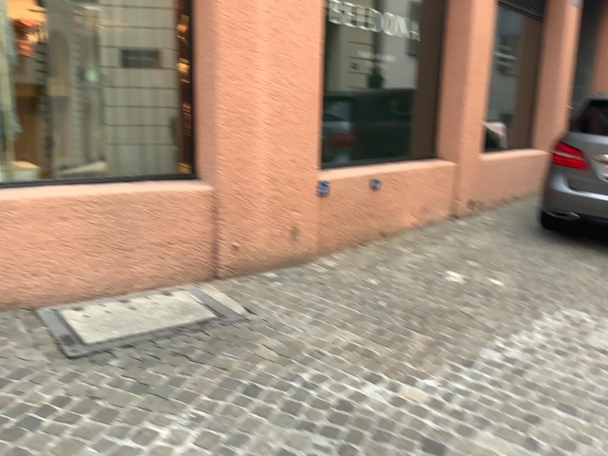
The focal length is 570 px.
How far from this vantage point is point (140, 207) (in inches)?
139

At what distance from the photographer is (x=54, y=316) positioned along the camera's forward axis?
3137mm

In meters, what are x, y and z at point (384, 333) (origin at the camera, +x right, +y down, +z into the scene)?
(0.47, 0.61, 3.30)

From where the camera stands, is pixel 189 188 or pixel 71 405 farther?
pixel 189 188

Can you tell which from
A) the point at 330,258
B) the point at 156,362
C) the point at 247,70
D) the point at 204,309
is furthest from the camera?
the point at 330,258

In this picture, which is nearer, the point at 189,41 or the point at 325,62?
the point at 189,41

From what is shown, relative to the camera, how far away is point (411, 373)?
2.87 metres

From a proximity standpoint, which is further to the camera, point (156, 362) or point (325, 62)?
point (325, 62)

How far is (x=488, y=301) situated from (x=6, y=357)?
2967 millimetres

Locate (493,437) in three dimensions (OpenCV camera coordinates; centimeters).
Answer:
(80, 88, 240)

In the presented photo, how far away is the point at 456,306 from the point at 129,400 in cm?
227

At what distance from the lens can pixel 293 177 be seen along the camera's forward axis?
4.11 metres

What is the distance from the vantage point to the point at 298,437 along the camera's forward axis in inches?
88.3

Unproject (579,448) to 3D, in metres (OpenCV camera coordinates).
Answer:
(1.17, 0.93, 2.40)

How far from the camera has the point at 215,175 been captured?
153 inches

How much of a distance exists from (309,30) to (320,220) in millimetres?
1401

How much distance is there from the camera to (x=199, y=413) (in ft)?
7.62

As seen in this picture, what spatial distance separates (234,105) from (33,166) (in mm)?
1353

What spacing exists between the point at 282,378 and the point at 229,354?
0.33 meters

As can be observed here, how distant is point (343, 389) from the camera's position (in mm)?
2639

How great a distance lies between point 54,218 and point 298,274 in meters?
1.69

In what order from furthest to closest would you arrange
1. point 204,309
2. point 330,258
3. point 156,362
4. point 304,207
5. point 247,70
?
point 330,258 > point 304,207 > point 247,70 > point 204,309 > point 156,362

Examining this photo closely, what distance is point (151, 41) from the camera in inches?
151
